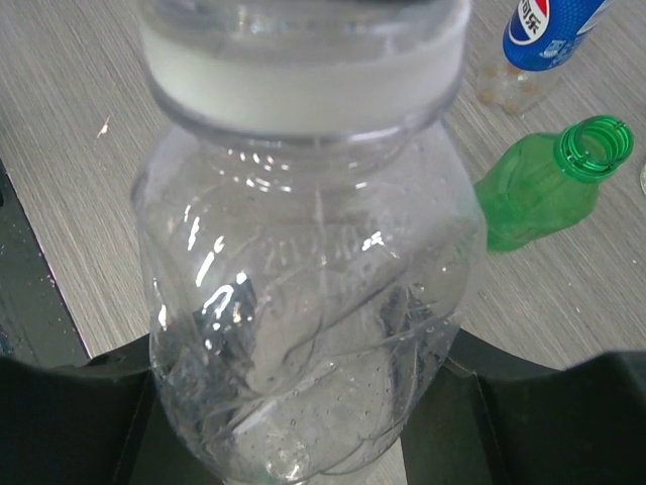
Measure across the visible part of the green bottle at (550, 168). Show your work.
Real size ≈ 5.8 cm
Edge pixels: (536, 134), (574, 224)
Apparent size = √((574 − 536)² + (224 − 134)²) = 98 px
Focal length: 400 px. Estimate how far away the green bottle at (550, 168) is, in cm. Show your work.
Depth = focal length × real size ÷ apparent size = 400 × 5.8 ÷ 98 = 23.7 cm
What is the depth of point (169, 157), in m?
0.37
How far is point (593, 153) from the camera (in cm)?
19.0
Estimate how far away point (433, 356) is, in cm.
8.2
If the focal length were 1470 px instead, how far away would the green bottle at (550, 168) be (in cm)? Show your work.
Depth = focal length × real size ÷ apparent size = 1470 × 5.8 ÷ 98 = 87.0 cm
